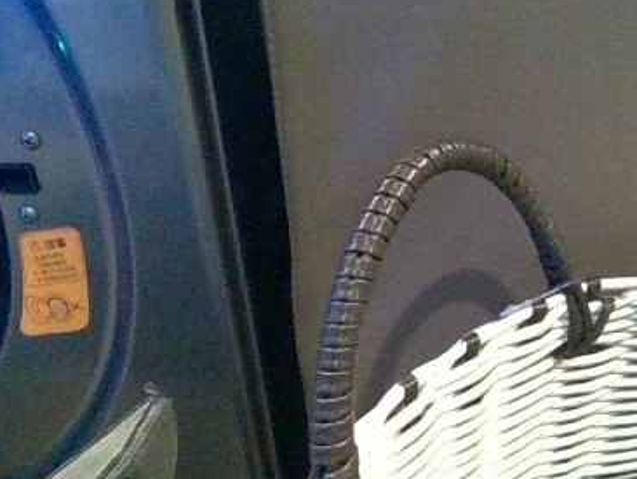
Input: Can you tell if the surface at <183, 87> is more than 20 inches away from the camera? Write 1 for yes and 0 for no.
Output: 0
Input: Can you tell if the surface at <68, 107> is more than 5 inches away from the camera? Write 1 for yes and 0 for no.
Output: 1
Input: Can you tell if the surface at <597, 338> is more than 20 inches away from the camera? Write 1 for yes and 0 for no.
Output: 0
